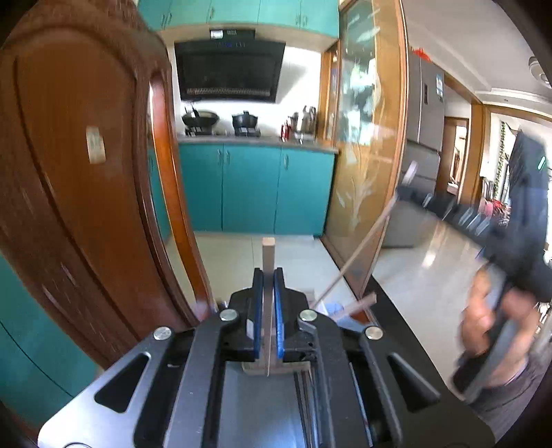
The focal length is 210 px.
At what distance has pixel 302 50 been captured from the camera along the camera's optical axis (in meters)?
1.554

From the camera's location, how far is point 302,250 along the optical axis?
1.619 metres

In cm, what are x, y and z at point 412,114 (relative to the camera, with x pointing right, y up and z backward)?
(114.3, 86.9, -124.2)

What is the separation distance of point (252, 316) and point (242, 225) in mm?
1589

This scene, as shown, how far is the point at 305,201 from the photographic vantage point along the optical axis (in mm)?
1628

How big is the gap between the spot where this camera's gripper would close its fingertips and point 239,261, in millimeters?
1321

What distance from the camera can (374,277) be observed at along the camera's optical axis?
1.349 meters

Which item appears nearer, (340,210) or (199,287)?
(199,287)

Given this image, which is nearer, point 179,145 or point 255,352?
point 255,352

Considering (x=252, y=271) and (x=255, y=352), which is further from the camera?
(x=252, y=271)

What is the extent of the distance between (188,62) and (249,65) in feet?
1.664

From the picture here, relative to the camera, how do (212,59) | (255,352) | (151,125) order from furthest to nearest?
(212,59) → (151,125) → (255,352)

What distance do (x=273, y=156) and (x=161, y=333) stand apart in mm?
1492

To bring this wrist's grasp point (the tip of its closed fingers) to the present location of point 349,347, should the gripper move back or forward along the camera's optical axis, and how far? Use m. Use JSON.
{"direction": "back", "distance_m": 0.063}

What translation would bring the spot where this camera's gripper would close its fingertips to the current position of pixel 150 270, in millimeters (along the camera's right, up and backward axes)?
(-137, -19, -84)

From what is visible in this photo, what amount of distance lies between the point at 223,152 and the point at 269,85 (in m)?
0.790

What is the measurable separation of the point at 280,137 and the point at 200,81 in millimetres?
899

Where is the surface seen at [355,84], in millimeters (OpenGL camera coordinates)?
(603, 972, -1160)

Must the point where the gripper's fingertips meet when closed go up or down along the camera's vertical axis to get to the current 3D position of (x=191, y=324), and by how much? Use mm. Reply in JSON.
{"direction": "down", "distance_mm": 118}

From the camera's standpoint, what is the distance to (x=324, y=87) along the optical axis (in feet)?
5.508

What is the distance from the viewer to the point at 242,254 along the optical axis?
1.490 m

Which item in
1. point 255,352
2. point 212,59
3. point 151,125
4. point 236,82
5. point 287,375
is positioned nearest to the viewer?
point 255,352

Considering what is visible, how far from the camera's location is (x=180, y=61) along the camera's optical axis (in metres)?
1.250

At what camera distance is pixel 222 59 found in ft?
4.294

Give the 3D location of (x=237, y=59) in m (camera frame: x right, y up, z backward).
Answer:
(-0.256, 1.322, -1.322)

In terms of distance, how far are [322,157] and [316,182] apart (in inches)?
7.76

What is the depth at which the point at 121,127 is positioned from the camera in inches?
6.46
